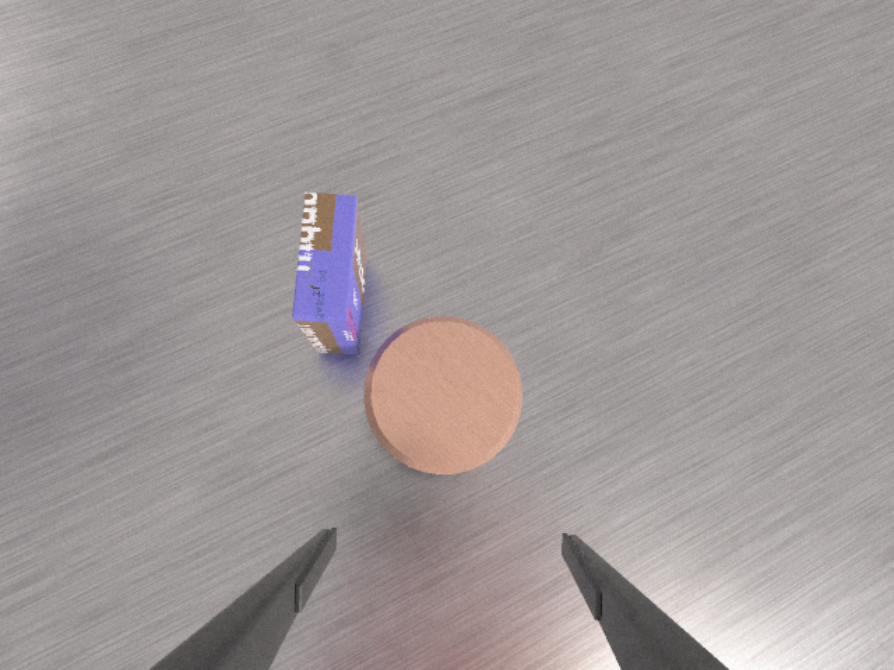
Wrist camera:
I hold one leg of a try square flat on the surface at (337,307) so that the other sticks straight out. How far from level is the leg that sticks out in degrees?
90
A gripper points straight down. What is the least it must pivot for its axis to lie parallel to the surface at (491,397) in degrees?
90
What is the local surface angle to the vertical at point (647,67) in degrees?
90
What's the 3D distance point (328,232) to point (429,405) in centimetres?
10
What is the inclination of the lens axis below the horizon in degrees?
76
